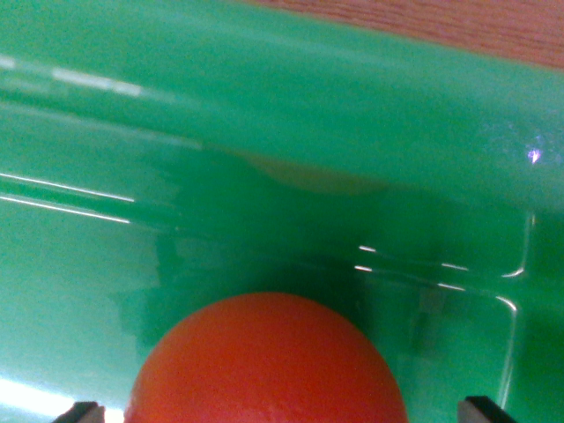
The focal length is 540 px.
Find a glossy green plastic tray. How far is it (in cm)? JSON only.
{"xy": [203, 152], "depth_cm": 16.9}
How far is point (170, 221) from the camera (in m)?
0.169
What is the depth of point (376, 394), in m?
0.122
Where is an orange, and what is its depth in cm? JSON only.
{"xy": [253, 357], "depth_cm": 11.8}
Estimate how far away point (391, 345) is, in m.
0.175
